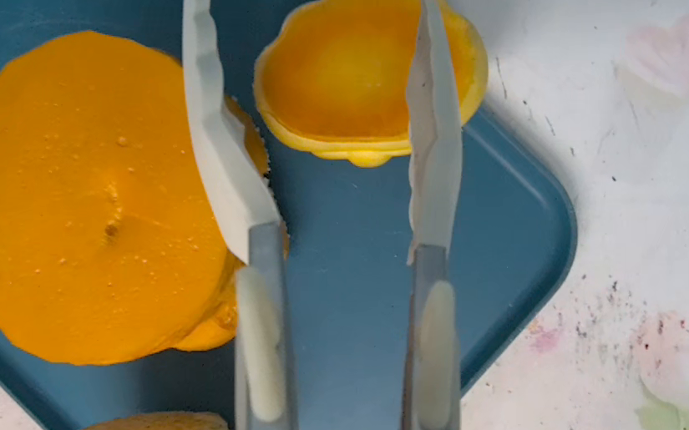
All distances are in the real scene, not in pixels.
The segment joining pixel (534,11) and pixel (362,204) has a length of 12 centimeters.
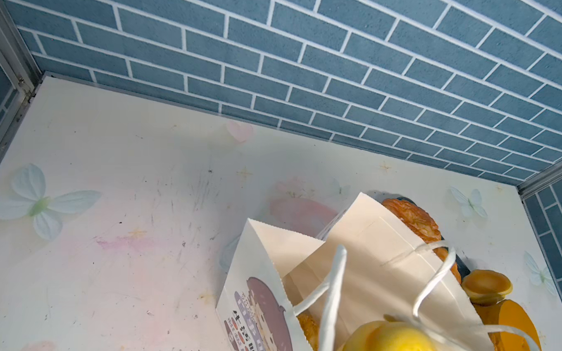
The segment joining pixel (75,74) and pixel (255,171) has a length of 35 centimeters.
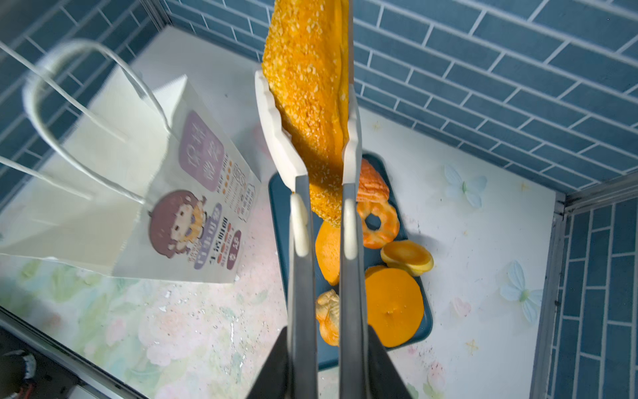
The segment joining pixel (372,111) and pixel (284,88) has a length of 52 centimeters.
